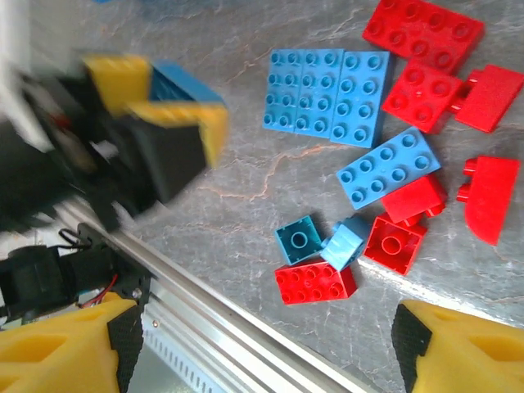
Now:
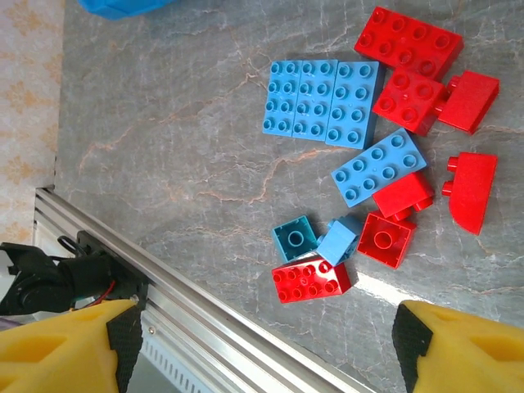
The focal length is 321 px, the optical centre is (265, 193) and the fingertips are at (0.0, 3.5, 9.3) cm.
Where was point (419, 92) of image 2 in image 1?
[434, 89]
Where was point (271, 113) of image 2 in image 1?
[271, 107]
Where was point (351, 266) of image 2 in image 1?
[357, 268]
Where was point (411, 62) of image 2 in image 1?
[425, 53]
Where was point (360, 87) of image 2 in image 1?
[368, 80]
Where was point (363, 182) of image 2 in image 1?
[371, 184]
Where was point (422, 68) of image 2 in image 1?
[437, 60]
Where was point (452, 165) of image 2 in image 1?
[469, 169]
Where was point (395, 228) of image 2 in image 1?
[405, 234]
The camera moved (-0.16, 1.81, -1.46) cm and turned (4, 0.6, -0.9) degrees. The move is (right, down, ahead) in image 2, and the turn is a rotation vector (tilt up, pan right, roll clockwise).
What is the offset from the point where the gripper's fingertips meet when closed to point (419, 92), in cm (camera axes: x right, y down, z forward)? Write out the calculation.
In image 1: (434, 89)
Lens distortion: small
With the camera's turn undone = (434, 89) rotated by (-4, -0.6, 0.9) degrees = (428, 116)
Shift in y = 116 − 92 = 24 px
Pixels from centre = 116 − 193 = -77 px
Depth = (focal length × move down − pixels from centre × move ahead) / shift = (321 × 1.81 − (-77) × (-1.46)) / 24 = (581.01 − 112.42) / 24 = 468.59 / 24 = 19.5 cm
Right of the camera ≈ 9.5 cm
Down from the camera ≈ -6.2 cm
From the fingertips = (right, down, depth) − fingertips = (9.5, -6.2, 19.5) − (0.0, 3.5, 9.3) = (9.5, -9.7, 10.2) cm
Between the fingers? no
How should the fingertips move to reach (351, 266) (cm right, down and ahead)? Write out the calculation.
In image 1: (357, 268)
Lens distortion: small
With the camera's turn undone = (357, 268) rotated by (-4, -0.6, 0.9) degrees = (354, 293)
Shift in y = 293 − 266 = 27 px
Pixels from centre = 293 − 193 = 100 px
Depth = (focal length × move down − pixels from centre × move ahead) / shift = (321 × 1.81 − 100 × (-1.46)) / 27 = (581.01 − (-146)) / 27 = 727.01 / 27 = 26.9 cm
Right of the camera = (x − centre x) × depth / focal length = (351 − 265) × 26.9 / 321 = 7.2 cm
Down from the camera = (y − centre y) × depth / focal length = (266 − 193) × 26.9 / 321 = 6.1 cm
From the fingertips = (right, down, depth) − fingertips = (7.2, 6.1, 26.9) − (0.0, 3.5, 9.3) = (7.2, 2.6, 17.6) cm
Between the fingers? no
